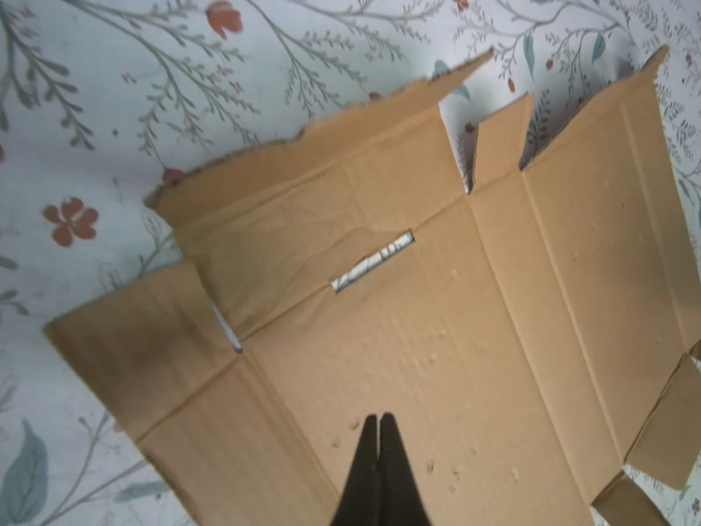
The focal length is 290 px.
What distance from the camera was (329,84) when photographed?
0.160 m

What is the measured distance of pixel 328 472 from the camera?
0.160 m

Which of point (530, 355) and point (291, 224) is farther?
point (530, 355)

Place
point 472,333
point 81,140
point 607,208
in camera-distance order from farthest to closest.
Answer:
point 607,208 > point 472,333 > point 81,140

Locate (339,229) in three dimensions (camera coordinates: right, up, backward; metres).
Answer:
(-0.005, 0.017, -0.162)

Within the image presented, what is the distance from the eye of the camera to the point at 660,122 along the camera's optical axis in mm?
278

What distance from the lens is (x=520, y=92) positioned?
0.209m

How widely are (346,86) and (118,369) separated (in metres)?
0.163

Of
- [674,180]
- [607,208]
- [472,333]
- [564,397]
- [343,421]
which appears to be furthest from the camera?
[674,180]

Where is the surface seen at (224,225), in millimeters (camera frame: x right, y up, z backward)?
(-57, 16, -144)

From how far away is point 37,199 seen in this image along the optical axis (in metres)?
0.123

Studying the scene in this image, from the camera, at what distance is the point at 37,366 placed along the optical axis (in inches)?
4.83

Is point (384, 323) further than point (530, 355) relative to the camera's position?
No

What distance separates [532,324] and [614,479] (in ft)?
0.586

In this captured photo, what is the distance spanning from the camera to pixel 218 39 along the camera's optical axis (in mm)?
143

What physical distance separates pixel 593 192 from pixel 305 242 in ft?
0.838

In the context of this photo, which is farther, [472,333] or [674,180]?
[674,180]

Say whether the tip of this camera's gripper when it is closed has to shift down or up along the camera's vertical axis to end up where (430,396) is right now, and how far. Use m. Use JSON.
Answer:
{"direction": "down", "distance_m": 0.027}

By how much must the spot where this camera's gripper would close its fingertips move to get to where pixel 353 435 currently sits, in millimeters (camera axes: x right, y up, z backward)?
(-6, -38, -70)

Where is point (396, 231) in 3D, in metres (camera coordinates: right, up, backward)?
(0.028, 0.018, -0.174)

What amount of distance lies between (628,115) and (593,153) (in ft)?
0.228

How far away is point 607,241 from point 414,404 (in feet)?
0.752

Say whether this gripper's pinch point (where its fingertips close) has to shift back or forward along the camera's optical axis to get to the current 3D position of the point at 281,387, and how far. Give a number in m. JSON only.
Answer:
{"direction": "forward", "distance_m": 0.058}

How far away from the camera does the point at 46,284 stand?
0.406 feet

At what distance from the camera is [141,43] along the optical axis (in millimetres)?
133

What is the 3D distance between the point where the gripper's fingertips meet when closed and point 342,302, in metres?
0.076

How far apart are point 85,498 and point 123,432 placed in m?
0.025
